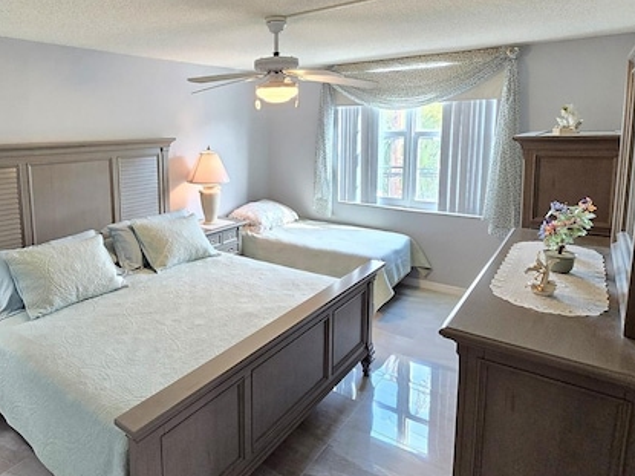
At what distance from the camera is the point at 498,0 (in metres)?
2.60

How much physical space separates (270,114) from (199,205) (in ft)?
5.25

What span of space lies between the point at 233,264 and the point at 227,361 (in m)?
1.62

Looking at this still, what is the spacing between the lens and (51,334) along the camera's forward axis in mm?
2225

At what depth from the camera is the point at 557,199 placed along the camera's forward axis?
2933 mm

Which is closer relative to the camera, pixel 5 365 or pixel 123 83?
pixel 5 365

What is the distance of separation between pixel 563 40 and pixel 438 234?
6.41 ft

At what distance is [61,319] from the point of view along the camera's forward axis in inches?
94.5

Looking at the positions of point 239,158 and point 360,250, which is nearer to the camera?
point 360,250

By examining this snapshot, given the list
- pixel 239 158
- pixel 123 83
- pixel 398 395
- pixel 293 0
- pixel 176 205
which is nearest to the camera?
pixel 293 0

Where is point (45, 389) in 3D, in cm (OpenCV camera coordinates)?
(-119, 66, 190)

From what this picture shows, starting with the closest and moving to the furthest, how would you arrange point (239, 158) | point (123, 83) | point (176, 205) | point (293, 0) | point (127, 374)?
point (127, 374), point (293, 0), point (123, 83), point (176, 205), point (239, 158)

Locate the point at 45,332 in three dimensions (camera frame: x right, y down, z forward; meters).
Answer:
(-1.41, 0.49, 2.24)

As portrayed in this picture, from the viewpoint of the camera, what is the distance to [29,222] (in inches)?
119

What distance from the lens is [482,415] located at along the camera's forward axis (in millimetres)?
1522

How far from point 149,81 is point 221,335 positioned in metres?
2.63

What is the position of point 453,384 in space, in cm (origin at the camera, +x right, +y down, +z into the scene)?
(87, 96, 324)

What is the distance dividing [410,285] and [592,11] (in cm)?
285

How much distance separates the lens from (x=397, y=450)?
257 cm

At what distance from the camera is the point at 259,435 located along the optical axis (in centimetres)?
219

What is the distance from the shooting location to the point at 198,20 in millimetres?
2605

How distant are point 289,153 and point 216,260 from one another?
2.38 m
